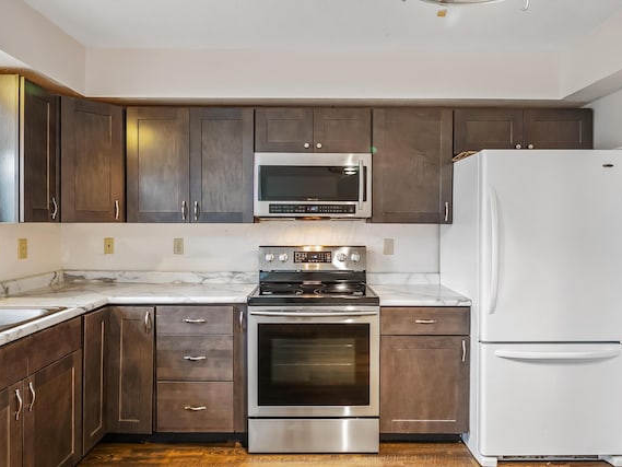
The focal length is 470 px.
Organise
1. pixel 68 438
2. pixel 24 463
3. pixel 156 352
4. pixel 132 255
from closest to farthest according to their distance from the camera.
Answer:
pixel 24 463 < pixel 68 438 < pixel 156 352 < pixel 132 255

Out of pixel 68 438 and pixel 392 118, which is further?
pixel 392 118

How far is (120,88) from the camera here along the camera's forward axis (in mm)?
2824

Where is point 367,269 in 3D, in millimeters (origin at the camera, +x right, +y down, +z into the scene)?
(395, 251, 3243)

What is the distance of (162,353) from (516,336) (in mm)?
1916

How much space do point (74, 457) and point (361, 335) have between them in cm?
155

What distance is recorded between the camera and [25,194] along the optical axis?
7.52 ft

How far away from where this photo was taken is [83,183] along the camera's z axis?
2.68 metres

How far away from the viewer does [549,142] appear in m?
2.89

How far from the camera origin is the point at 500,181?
7.86ft

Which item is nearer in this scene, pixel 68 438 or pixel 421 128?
pixel 68 438

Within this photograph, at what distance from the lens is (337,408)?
2.58 metres

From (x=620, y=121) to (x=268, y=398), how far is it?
8.25 feet

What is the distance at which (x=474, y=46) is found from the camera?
2.73 metres

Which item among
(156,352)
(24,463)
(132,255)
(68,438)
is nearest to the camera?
(24,463)

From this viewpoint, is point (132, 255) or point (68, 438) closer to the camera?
point (68, 438)

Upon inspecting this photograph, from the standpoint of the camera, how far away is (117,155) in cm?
284

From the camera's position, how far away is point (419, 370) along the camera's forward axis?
262cm

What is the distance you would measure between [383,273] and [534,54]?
166 cm

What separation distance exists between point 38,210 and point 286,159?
1.37m

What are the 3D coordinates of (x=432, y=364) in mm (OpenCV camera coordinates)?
(681, 736, 2613)

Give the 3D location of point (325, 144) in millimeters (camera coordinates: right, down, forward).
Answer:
(88, -546, 2877)

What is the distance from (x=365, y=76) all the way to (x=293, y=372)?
70.4 inches
